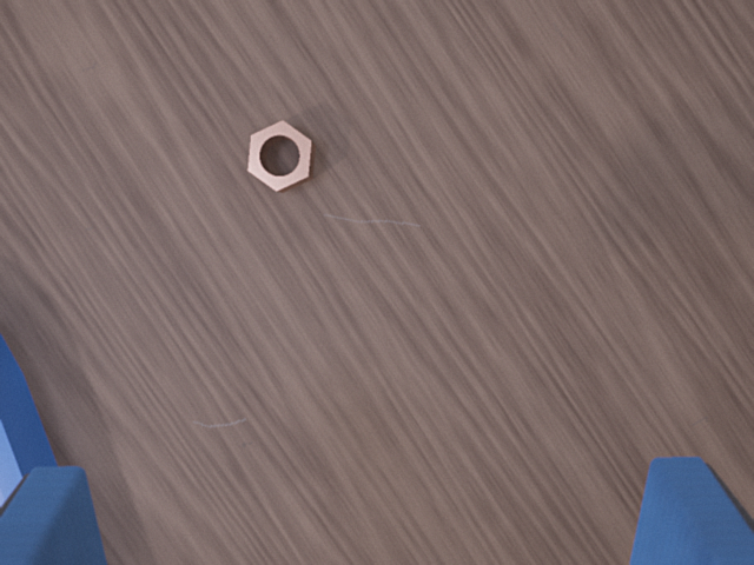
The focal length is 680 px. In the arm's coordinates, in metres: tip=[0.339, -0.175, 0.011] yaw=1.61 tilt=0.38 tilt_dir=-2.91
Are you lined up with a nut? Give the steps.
Nut: at (263, 147)
Where the gripper would land: (391, 400)
Error right in the picture ≈ -0.033 m
Error up in the picture ≈ 0.070 m
Picture right, in the arm's axes = (cos(yaw), sin(yaw)) = (cos(1.61), sin(1.61)) = (-0.039, 0.999)
Picture up, in the arm's axes = (-sin(yaw), cos(yaw)) = (-0.999, -0.039)
Move = error right * picture right + error up * picture up = -0.033 * (-0.039, 0.999) + 0.070 * (-0.999, -0.039) = (-0.069, -0.036) m
Target = tip + move = (0.339, -0.175) + (-0.069, -0.036) = (0.270, -0.211) m
Length of the move = sqrt((-0.069)^2 + (-0.036)^2) = 0.078 m
Lined up (within 0.02 m)? 0.078 >= 0.02, so no
